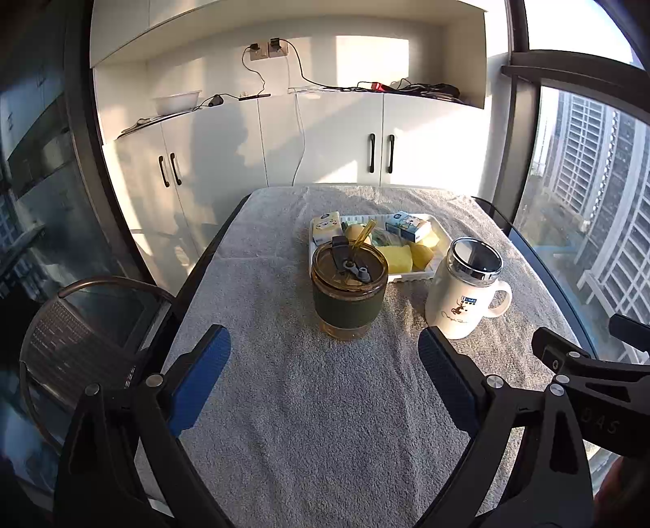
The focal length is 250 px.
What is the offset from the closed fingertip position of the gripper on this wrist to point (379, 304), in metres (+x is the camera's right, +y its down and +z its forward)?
(0.067, 0.017, 0.157)

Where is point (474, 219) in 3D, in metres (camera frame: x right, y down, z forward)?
(0.400, -0.107, 0.569)

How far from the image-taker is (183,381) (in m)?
0.069

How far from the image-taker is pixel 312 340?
32.3 centimetres

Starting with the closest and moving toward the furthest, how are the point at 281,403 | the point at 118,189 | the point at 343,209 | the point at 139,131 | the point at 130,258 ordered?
1. the point at 281,403
2. the point at 343,209
3. the point at 139,131
4. the point at 118,189
5. the point at 130,258

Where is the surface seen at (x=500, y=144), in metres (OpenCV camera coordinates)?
(0.629, -0.408, 0.654)

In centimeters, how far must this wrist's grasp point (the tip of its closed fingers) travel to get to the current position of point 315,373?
18.6

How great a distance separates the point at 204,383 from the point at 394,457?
0.755 feet

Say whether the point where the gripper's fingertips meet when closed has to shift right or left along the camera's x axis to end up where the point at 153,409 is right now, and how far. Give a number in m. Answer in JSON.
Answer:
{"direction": "left", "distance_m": 0.050}

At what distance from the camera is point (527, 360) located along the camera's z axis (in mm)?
255

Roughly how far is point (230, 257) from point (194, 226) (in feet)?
1.975

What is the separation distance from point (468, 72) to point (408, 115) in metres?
0.388

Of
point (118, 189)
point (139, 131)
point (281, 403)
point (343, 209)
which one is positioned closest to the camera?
point (281, 403)

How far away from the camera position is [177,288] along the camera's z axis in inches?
47.67

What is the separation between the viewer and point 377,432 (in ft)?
0.723

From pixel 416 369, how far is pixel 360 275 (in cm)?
14.5

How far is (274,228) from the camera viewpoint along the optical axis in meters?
0.555

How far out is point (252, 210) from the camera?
0.634 meters

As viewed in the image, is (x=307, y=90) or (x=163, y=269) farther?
(x=163, y=269)

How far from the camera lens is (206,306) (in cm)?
37.5

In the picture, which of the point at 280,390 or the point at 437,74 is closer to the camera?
the point at 280,390

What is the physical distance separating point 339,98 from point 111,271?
1.240 m

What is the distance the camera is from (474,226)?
0.538 metres

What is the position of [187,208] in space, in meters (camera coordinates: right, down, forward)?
(-0.542, -0.204, 0.893)

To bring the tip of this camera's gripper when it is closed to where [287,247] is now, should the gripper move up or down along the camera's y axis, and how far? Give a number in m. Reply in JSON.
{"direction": "up", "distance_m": 0.058}

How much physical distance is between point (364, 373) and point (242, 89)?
1.217 m

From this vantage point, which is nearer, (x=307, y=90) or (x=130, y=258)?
(x=307, y=90)
